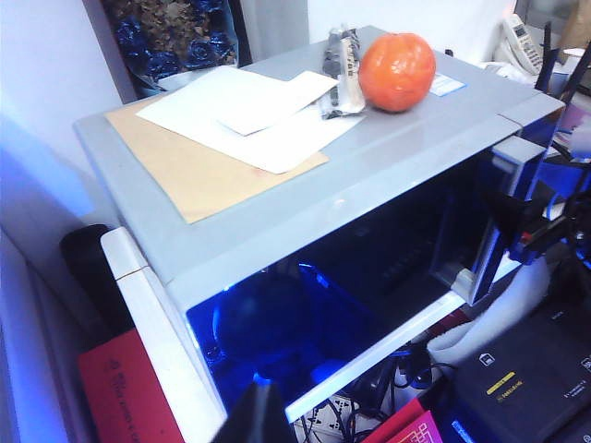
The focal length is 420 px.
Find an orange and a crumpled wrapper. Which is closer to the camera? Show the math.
Orange: pixel (397, 70), depth ≈ 40.2 cm
Crumpled wrapper: pixel (342, 57), depth ≈ 53.0 cm
Compare the depths: 40.2 < 53.0
Closer to the camera: orange
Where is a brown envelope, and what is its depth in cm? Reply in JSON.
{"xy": [189, 170], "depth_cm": 39.1}
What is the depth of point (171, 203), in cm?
36.0
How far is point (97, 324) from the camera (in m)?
1.091
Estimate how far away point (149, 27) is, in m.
0.639
